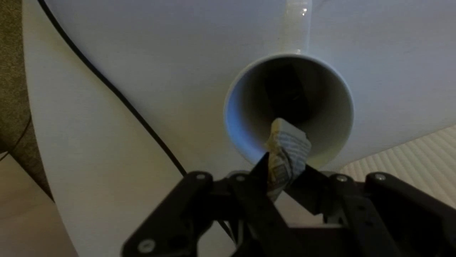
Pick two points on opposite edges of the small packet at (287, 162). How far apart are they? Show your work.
True size ≈ 2.0 cm
Edge pixels: (269, 157), (305, 167)
Size in pixels = √((305 - 269)² + (167 - 157)²) = 37 px
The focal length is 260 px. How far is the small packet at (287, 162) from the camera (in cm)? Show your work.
Distance = focal length · true size / size in pixels = 260 · 2.0 / 37 = 14.1 cm
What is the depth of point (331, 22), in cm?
23.3
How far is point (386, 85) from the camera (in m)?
0.241
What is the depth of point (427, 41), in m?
0.221
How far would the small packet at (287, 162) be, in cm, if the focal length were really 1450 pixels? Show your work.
Distance = focal length · true size / size in pixels = 1450 · 2.0 / 37 = 78.4 cm
